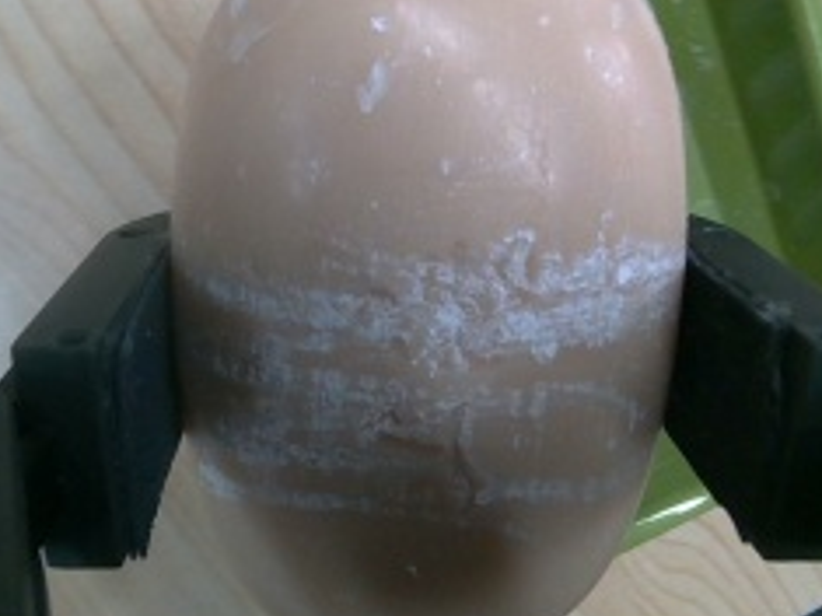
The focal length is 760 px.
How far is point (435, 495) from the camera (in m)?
0.08
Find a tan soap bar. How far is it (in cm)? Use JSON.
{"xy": [428, 257], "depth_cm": 7.3}
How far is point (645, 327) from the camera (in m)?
0.08
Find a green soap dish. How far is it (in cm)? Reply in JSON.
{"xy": [753, 33], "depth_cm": 14.1}
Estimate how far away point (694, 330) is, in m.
0.09
